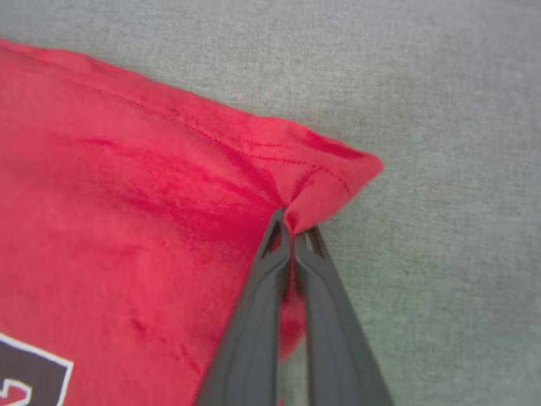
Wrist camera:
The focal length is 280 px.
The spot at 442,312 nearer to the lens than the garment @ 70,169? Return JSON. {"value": true}
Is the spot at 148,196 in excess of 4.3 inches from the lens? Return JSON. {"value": true}
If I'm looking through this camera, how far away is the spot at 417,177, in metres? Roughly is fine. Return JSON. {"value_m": 0.13}
